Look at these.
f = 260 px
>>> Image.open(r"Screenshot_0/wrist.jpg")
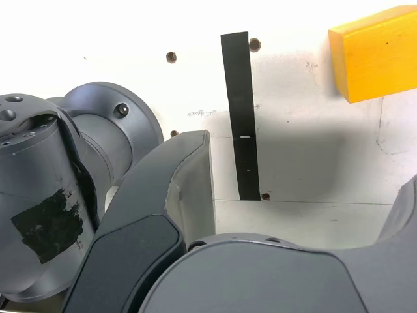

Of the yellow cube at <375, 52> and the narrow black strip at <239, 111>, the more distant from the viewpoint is the narrow black strip.
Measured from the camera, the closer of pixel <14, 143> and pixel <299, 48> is pixel <14, 143>.
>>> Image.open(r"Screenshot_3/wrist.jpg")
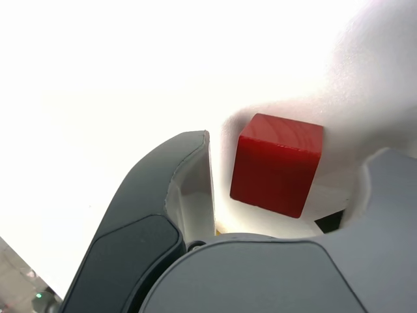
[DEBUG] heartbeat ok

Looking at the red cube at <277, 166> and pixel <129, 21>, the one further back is pixel <129, 21>.
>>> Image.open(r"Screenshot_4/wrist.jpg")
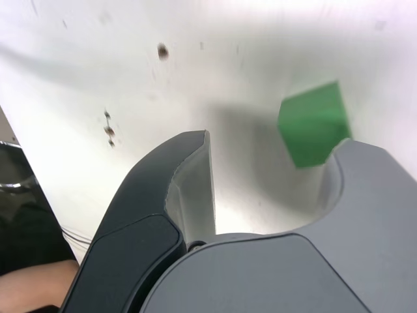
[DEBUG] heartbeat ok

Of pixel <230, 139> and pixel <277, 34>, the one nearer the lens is pixel <277, 34>.
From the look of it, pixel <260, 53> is 18.1 centimetres from the camera.
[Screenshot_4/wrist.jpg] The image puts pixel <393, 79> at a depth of 16.5 centimetres.
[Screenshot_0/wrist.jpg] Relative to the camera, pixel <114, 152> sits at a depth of 20.2 centimetres.
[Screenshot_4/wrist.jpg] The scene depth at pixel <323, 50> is 16.7 centimetres.
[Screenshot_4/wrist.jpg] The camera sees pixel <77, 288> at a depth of 6.0 centimetres.
